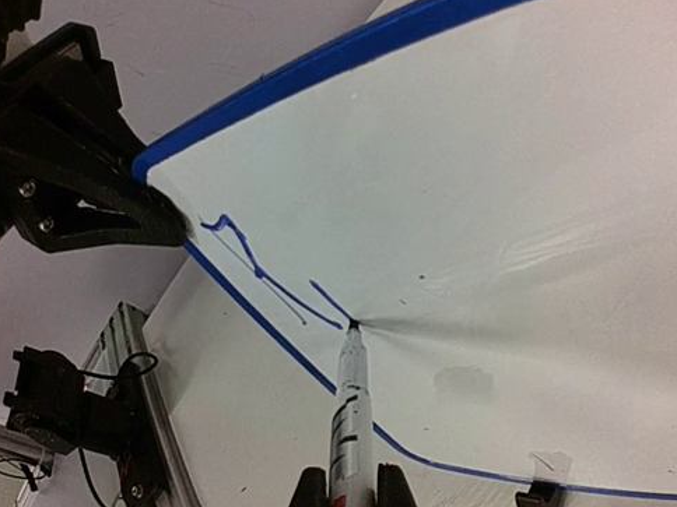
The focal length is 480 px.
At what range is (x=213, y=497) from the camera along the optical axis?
37.1 centimetres

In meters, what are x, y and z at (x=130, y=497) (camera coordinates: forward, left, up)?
(0.414, 0.210, -0.247)

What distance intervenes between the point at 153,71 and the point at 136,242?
0.421m

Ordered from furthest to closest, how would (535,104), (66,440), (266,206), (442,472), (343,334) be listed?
1. (66,440)
2. (442,472)
3. (343,334)
4. (266,206)
5. (535,104)

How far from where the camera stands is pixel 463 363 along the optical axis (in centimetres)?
14.2

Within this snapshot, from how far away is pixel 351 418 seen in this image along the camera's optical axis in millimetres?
112

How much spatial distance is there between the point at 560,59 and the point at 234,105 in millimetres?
69

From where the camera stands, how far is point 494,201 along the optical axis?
0.089 metres

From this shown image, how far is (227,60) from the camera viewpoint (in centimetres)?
53.7

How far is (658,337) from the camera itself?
0.095 metres

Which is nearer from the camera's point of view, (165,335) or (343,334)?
(343,334)

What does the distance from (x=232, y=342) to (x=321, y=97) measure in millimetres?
390

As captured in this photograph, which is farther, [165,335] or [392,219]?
[165,335]

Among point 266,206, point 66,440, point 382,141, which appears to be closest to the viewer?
point 382,141

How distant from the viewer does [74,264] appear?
0.567m

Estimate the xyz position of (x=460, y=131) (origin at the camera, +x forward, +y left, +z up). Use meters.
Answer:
(0.081, -0.021, 0.021)

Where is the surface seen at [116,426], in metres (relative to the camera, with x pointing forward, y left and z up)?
(0.444, 0.231, -0.180)

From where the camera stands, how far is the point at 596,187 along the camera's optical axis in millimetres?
76

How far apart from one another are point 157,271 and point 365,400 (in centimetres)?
56.2

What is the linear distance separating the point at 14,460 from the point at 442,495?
695mm

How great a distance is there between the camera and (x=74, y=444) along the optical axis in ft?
1.329

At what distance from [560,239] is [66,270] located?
2.042 ft

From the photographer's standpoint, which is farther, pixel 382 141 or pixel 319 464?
pixel 319 464
